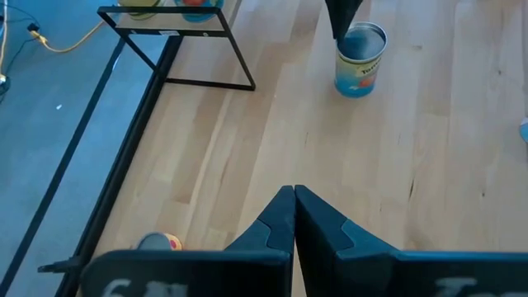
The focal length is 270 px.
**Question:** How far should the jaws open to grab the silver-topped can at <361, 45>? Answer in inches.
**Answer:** Best guess: 2.4 in.

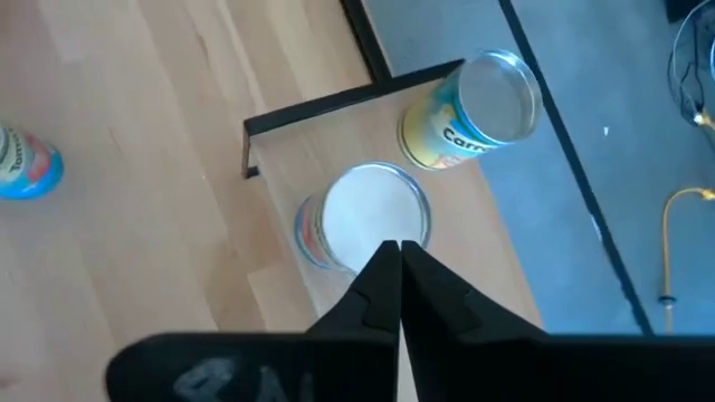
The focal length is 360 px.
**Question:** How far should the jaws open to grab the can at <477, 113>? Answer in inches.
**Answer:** Best guess: 2.3 in.

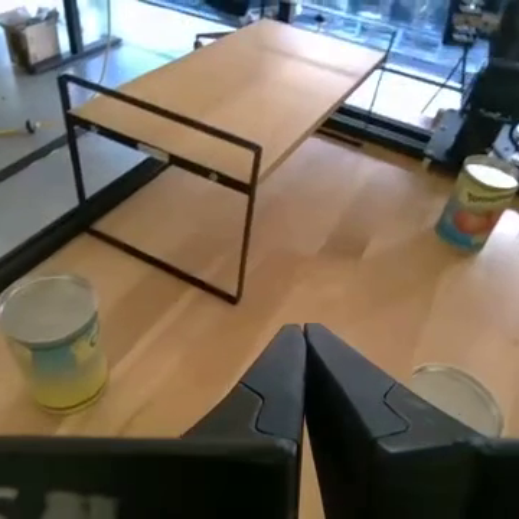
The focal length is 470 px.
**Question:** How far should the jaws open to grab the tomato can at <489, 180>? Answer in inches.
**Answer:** Best guess: 2.4 in.

